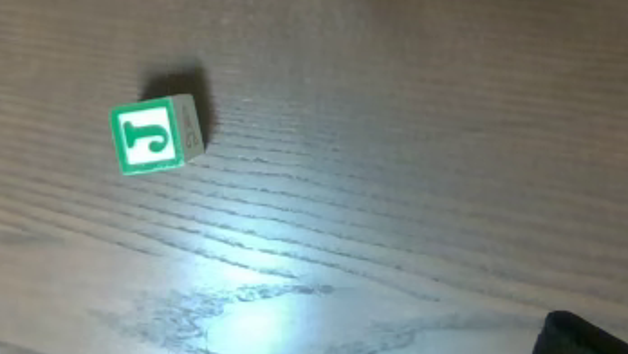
Q: Could you tell me the width of the green block?
A: Just about 3.8 cm.
Q: distance from camera to the green block?
A: It's roughly 24.7 cm from the lens.
